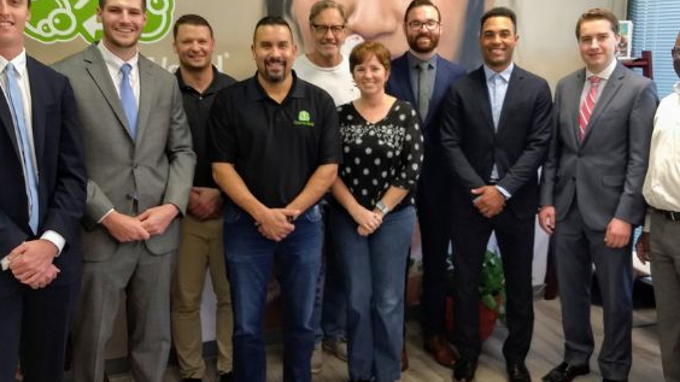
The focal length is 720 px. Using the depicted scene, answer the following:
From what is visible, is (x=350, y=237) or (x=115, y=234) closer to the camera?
(x=115, y=234)

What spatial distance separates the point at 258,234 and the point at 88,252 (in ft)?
1.99

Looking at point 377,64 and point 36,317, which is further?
point 377,64

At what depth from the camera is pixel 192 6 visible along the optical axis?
11.4 ft

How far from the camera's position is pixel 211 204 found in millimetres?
3034

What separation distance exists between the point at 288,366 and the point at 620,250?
1494 mm

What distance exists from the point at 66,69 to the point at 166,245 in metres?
0.72

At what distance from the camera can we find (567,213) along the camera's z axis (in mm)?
3182

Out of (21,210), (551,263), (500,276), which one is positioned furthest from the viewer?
(551,263)

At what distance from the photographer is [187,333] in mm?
3232

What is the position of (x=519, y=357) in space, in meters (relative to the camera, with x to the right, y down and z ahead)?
(0.85, 0.79, 3.36)

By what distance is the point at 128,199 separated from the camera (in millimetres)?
2588

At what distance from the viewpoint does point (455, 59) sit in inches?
165

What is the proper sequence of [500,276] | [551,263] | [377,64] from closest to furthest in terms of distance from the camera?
[377,64], [500,276], [551,263]

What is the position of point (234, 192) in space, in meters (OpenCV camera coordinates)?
(-0.39, 0.00, 2.69)

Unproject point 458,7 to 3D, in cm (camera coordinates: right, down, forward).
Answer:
(69, -107, 415)

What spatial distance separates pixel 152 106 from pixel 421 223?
1.53m

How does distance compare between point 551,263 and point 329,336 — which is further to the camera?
point 551,263

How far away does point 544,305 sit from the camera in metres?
4.53

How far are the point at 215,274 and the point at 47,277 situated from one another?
108 cm

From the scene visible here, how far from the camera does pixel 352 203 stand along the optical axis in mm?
2919

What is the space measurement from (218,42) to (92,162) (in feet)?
3.97

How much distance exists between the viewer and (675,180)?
2.74 meters
